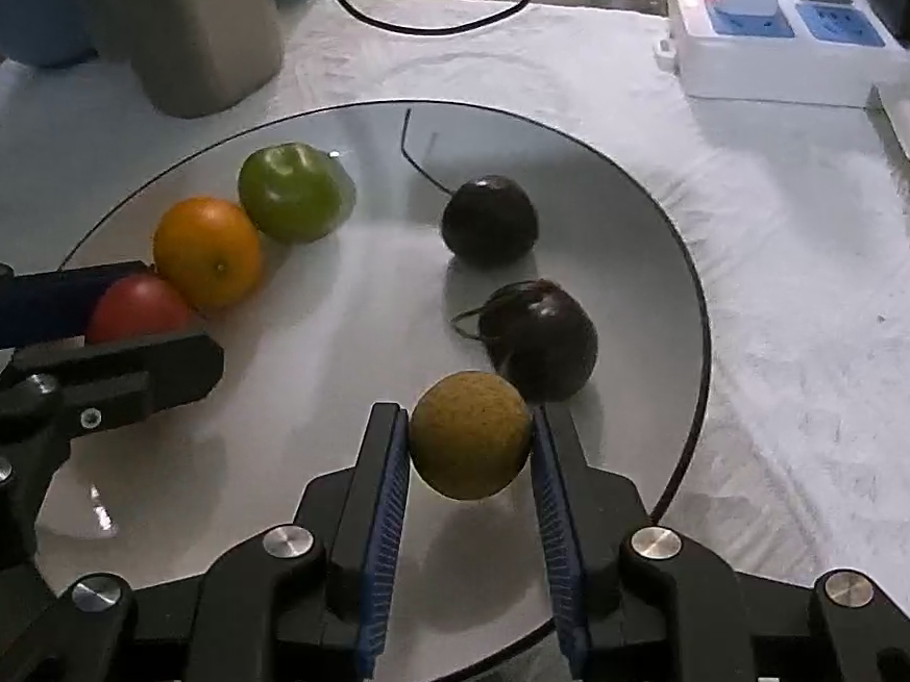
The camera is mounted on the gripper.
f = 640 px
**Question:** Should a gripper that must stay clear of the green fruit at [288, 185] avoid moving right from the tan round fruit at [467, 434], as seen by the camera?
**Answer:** no

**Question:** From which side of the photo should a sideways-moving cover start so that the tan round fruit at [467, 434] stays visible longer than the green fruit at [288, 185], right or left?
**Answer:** left

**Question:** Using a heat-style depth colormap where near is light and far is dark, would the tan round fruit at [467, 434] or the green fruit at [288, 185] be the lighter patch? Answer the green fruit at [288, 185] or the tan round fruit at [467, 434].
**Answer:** the tan round fruit

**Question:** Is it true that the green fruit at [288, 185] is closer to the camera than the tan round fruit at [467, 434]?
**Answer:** no

